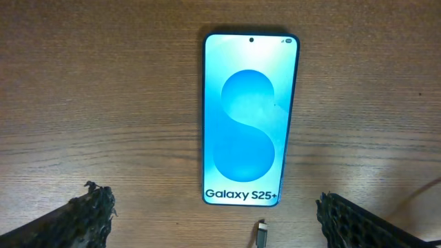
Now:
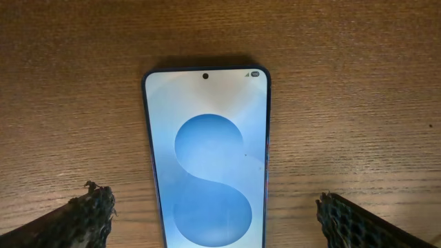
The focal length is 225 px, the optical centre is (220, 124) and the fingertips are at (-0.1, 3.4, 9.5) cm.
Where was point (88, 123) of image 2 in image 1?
[155, 73]
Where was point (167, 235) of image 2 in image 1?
[205, 170]
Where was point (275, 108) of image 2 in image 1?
[300, 71]
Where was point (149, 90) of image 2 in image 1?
[207, 48]
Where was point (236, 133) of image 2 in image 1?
[269, 87]
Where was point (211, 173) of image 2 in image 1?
[247, 118]
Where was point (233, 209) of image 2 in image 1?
[260, 150]
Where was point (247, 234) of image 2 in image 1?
[269, 172]
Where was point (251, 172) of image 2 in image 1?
[278, 120]
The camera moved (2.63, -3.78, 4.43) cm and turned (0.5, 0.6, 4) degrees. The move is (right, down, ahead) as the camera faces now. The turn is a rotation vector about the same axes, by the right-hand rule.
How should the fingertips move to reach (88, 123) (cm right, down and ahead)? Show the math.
Match in image 1: (155, 73)
Lens distortion: small
With the camera's turn undone = (155, 73) rotated by (-0.5, -0.6, -4) degrees = (149, 80)
Parallax in x = 149 − 88 = 61 px
Pixels from centre = 149 − 220 = -71 px
Depth = (focal length × move right − pixels from centre × move ahead) ÷ parallax = (225 × 2.63 − (-71) × 4.43) ÷ 61 = (591.75 − (-314.53)) ÷ 61 = 906.28 ÷ 61 = 14.9 cm
Right of the camera ≈ -8.9 cm
Down from the camera ≈ -0.1 cm
Offset = (right, down, depth) − fingertips = (-8.9, -0.1, 14.9) − (-0.1, 3.4, 9.5) = (-8.8, -3.5, 5.4) cm
Between the fingers? no
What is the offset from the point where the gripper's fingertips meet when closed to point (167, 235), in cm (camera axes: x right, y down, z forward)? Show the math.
Match in image 1: (205, 170)
Lens distortion: small
With the camera's turn undone = (205, 170) rotated by (-0.5, -0.6, -4) degrees = (206, 173)
Parallax in y = 173 − 235 = -62 px
Pixels from centre = 173 − 124 = 49 px
Depth = (focal length × move down − pixels from centre × move ahead) ÷ parallax = (225 × (-3.78) − 49 × 4.43) ÷ (-62) = (-850.5 − 217.07) ÷ (-62) = -1067.57 ÷ (-62) = 17.2 cm
Right of the camera ≈ -4.2 cm
Down from the camera ≈ 8.6 cm
Offset = (right, down, depth) − fingertips = (-4.2, 8.6, 17.2) − (-0.1, 3.4, 9.5) = (-4.1, 5.2, 7.7) cm
Between the fingers? no
